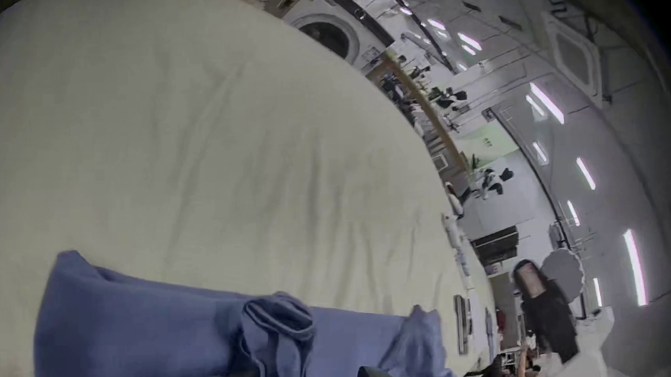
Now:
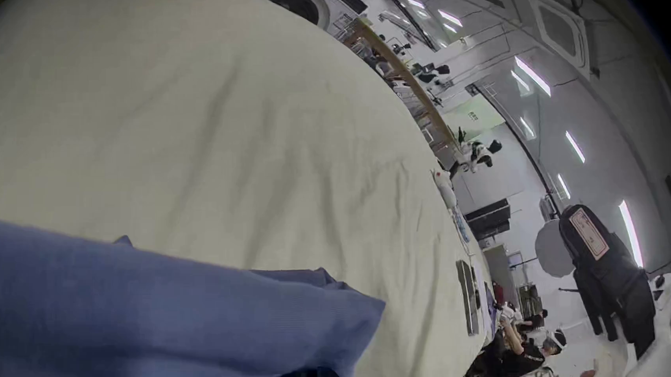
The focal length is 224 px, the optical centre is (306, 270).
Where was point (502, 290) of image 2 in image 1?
[504, 316]
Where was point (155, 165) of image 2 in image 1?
[294, 253]
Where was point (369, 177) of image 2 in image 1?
[394, 240]
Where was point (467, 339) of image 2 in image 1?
[458, 358]
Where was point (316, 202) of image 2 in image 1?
[365, 268]
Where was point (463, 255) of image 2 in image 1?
[460, 290]
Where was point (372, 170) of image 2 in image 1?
[396, 234]
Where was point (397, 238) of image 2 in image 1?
[409, 284]
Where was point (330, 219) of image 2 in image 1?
[372, 278]
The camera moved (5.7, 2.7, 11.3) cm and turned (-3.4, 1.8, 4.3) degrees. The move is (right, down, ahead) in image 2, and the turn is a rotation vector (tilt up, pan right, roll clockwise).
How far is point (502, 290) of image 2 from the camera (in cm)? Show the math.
Same point in image 1: (504, 316)
Lens distortion: too large to triangulate
Depth by eye ≈ 242.3 cm
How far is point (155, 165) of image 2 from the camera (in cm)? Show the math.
Same point in image 1: (294, 253)
Lens distortion: too large to triangulate
Depth by eye ≈ 8.9 cm
